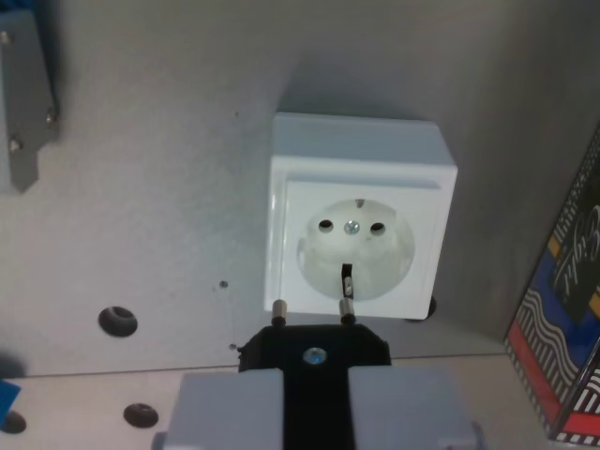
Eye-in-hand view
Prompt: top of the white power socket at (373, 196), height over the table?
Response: 5.0 cm

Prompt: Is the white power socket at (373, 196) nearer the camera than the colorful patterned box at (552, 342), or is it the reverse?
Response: the white power socket

